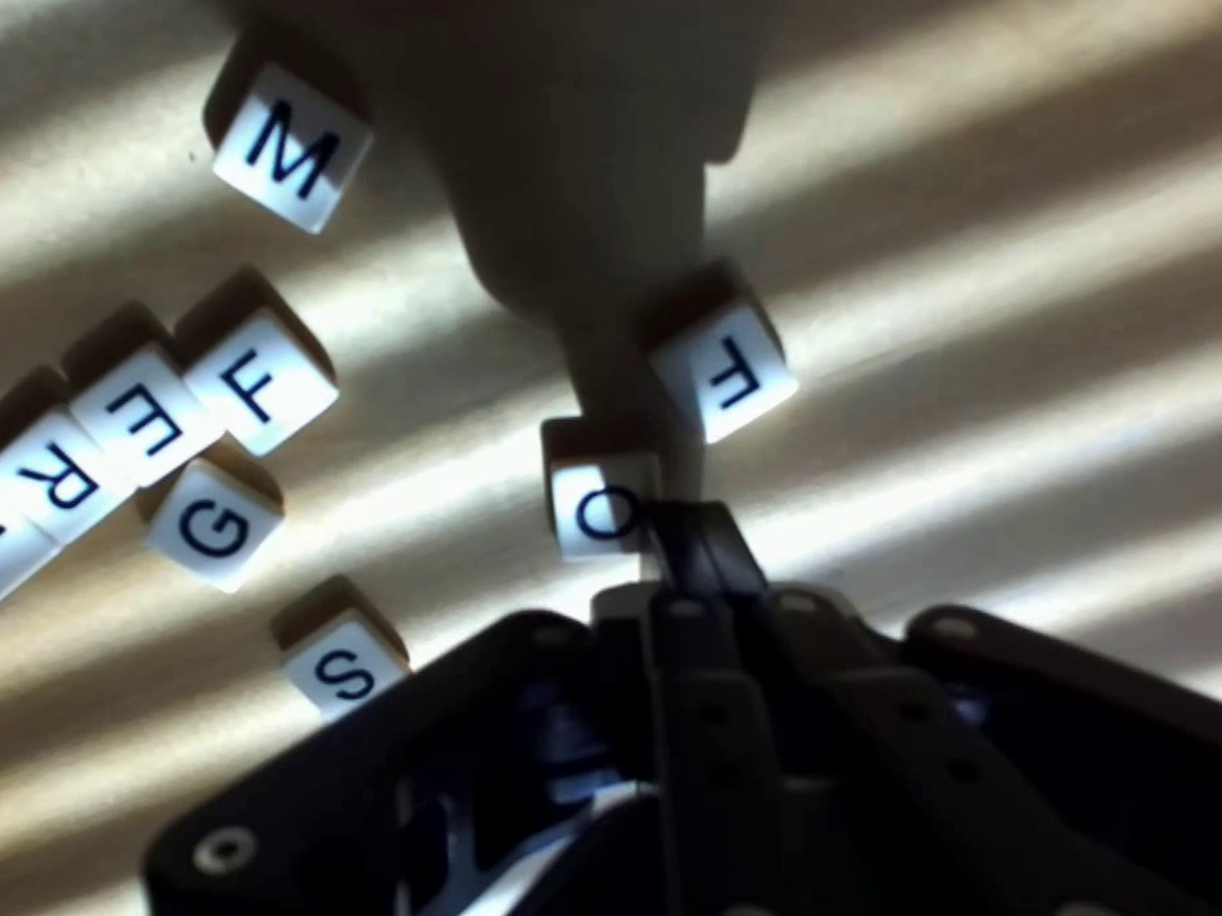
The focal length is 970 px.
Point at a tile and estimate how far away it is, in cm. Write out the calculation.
Position in the image: (290, 152)
Edges: (235, 116), (349, 181)
Apparent size = sqrt((349 - 235)^2 + (181 - 116)^2) = 131 px
Physical size: about 1.9 cm
Distance = focal length * physical size / apparent size = 970 * 1.9 / 131 = 14.1 cm
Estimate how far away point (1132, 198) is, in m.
0.156
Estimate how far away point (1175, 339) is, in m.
0.166
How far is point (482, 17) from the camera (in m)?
0.142
